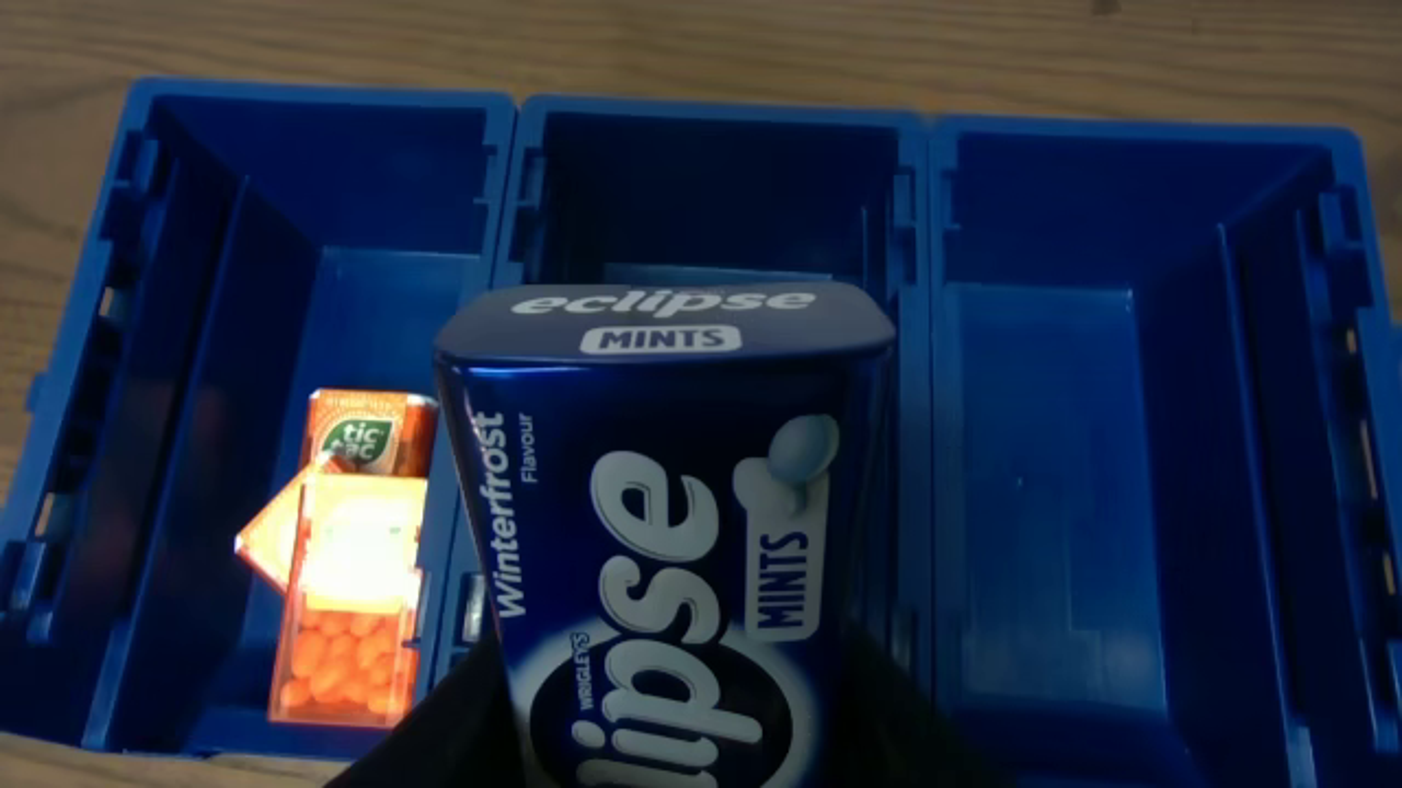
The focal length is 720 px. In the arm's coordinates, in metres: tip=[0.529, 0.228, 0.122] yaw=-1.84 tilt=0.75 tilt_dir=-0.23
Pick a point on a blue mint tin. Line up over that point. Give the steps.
Blue mint tin: pixel (667, 546)
Where the gripper would land: (699, 620)
Offset right in the image ≈ -0.001 m
Offset up in the image ≈ 0.008 m
Image right, in the arm's axes = (cos(yaw), sin(yaw)) = (cos(-1.84), sin(-1.84)) = (-0.266, -0.964)
Image up, in the arm's axes = (-sin(yaw), cos(yaw)) = (0.964, -0.266)
Move = offset right * image right + offset up * image up = -0.001 * (-0.266, -0.964) + 0.008 * (0.964, -0.266) = (0.008, -0.001) m
Goal = tip + move = (0.529, 0.228) + (0.008, -0.001) = (0.537, 0.227) m
Distance to move = sqrt(0.008^2 + (-0.001)^2) = 0.008 m
Lined up before the move (within 0.02 m)? 0.008 < 0.02, so yes
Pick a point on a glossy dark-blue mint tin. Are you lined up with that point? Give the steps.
Glossy dark-blue mint tin: pixel (656, 592)
Where the gripper would land: (699, 620)
Offset right in the image ≈ -0.002 m
Offset up in the image ≈ 0.005 m
Image right, in the arm's axes = (cos(yaw), sin(yaw)) = (cos(-1.84), sin(-1.84)) = (-0.266, -0.964)
Image up, in the arm's axes = (-sin(yaw), cos(yaw)) = (0.964, -0.266)
Move = offset right * image right + offset up * image up = -0.002 * (-0.266, -0.964) + 0.005 * (0.964, -0.266) = (0.005, 0.001) m
Goal = tip + move = (0.529, 0.228) + (0.005, 0.001) = (0.534, 0.229) m
Distance to move = sqrt(0.005^2 + 0.001^2) = 0.005 m
Lined up (within 0.02 m)? 0.005 < 0.02, so yes
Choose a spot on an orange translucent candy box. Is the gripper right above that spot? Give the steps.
Orange translucent candy box: pixel (349, 592)
Where the gripper would land: (699, 620)
Offset right in the image ≈ -0.093 m
Offset up in the image ≈ 0.001 m
Image right, in the arm's axes = (cos(yaw), sin(yaw)) = (cos(-1.84), sin(-1.84)) = (-0.266, -0.964)
Image up, in the arm's axes = (-sin(yaw), cos(yaw)) = (0.964, -0.266)
Move = offset right * image right + offset up * image up = -0.093 * (-0.266, -0.964) + 0.001 * (0.964, -0.266) = (0.026, 0.089) m
Goal = tip + move = (0.529, 0.228) + (0.026, 0.089) = (0.555, 0.317) m
Distance to move = sqrt(0.026^2 + 0.089^2) = 0.093 m
Lined up (within 0.02 m)? 0.093 >= 0.02, so no
